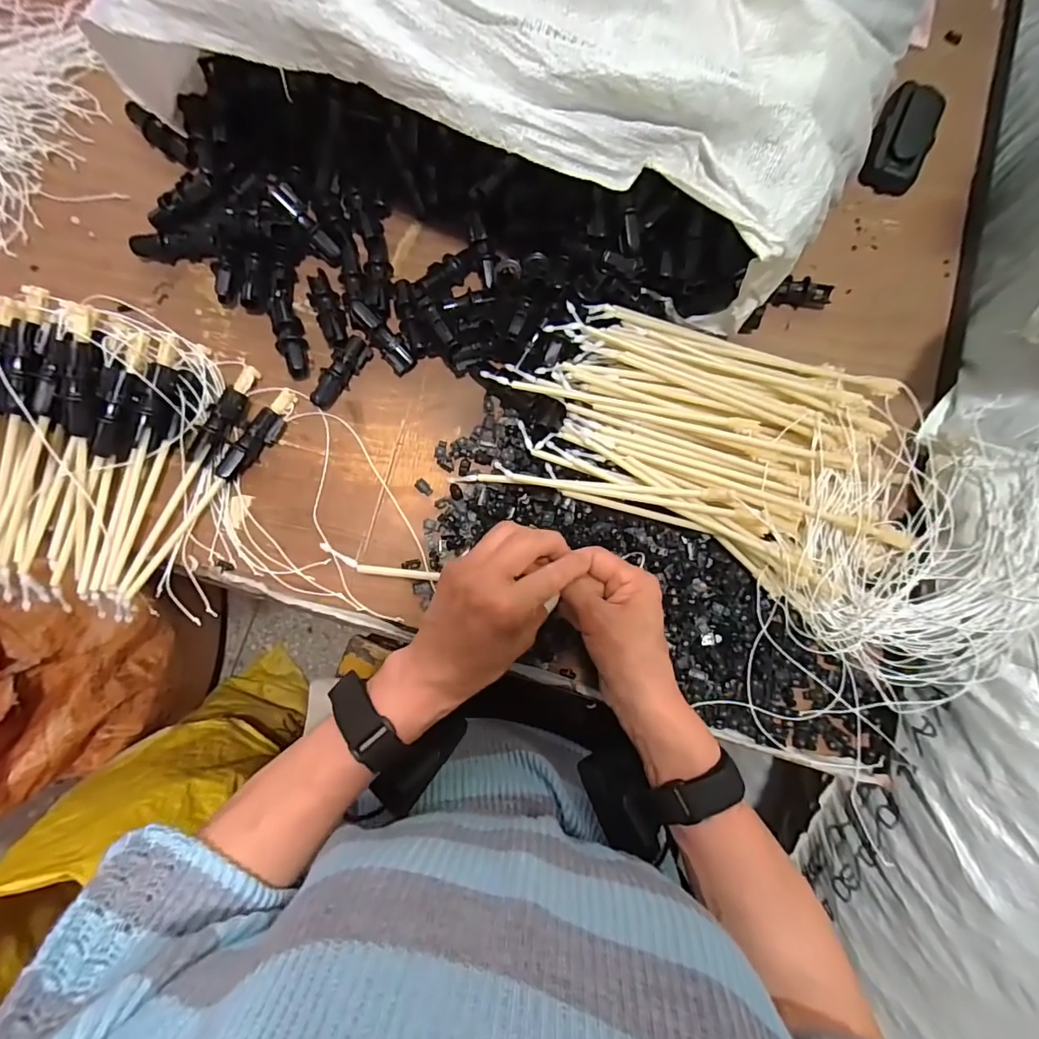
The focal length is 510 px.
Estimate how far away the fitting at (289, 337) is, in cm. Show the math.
Endpoints: (278, 296), (300, 380)
Physical size ≈ 7.4 cm
Size in pixels = √((300 − 278)² + (380 − 296)²) = 87 px
Distance from the camera = focal length × physical size / size in pixels = 510 × 7.4 / 87 = 43.4 cm
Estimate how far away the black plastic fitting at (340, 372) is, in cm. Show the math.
Endpoints: (365, 339), (313, 405)
Physical size ≈ 7.1 cm
Size in pixels = √((365 − 313)² + (405 − 339)²) = 84 px
Distance from the camera = focal length × physical size / size in pixels = 510 × 7.1 / 84 = 43.1 cm
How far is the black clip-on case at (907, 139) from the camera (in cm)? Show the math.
Endpoints: (925, 84), (878, 195)
Physical size ≈ 11.5 cm
Size in pixels = √((925 − 878)² + (195 − 84)²) = 121 px
Distance from the camera = focal length × physical size / size in pixels = 510 × 11.5 / 121 = 48.5 cm
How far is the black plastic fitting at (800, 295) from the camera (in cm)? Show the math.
Endpoints: (769, 298), (831, 302)
Physical size ≈ 5.7 cm
Size in pixels = √((831 − 769)² + (302 − 298)²) = 62 px
Distance from the camera = focal length × physical size / size in pixels = 510 × 5.7 / 62 = 46.9 cm
